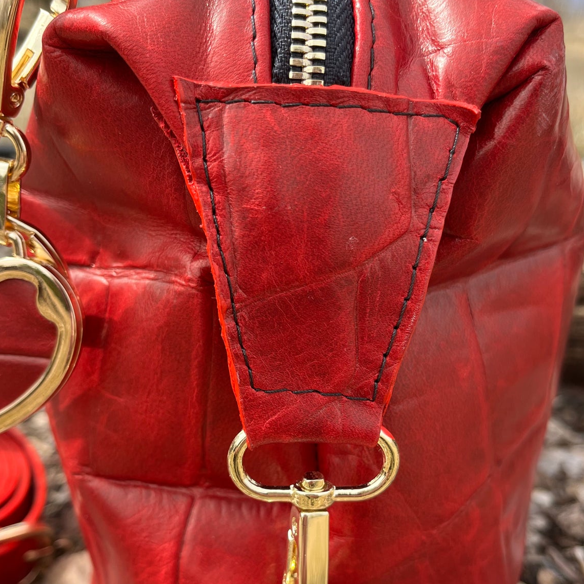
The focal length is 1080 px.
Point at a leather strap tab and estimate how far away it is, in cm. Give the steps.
Position in the image: (318, 242)
Edge pixels: (315, 441), (323, 88)
Size in pixels = √((323 - 315)² + (441 - 88)²) = 353 px
True size ≈ 7.3 cm
Depth = focal length × true size / size in pixels = 1080 × 7.3 / 353 = 22.3 cm
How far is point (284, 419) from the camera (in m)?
0.23
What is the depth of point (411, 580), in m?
0.28
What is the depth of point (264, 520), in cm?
26.9
